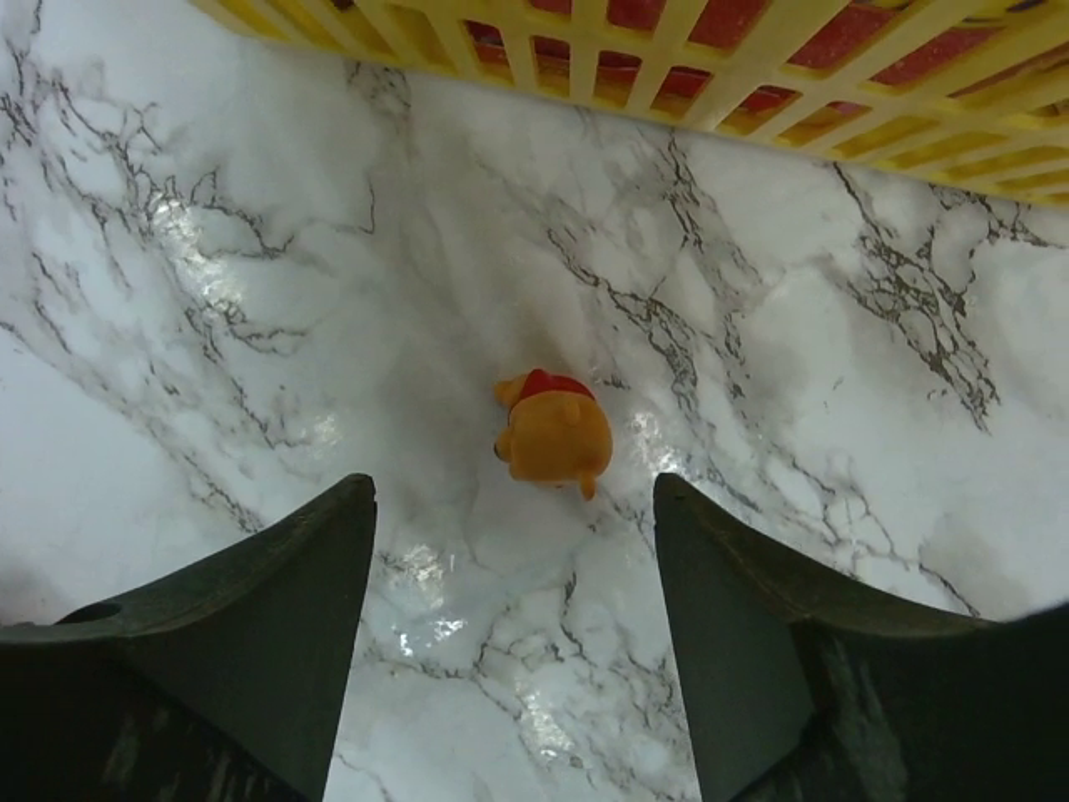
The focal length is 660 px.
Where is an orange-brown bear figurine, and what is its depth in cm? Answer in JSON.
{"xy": [555, 441], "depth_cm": 15.2}
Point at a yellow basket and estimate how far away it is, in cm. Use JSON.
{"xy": [947, 91], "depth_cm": 11.6}
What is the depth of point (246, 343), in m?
0.19
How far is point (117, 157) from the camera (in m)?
0.19
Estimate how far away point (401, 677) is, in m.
0.20
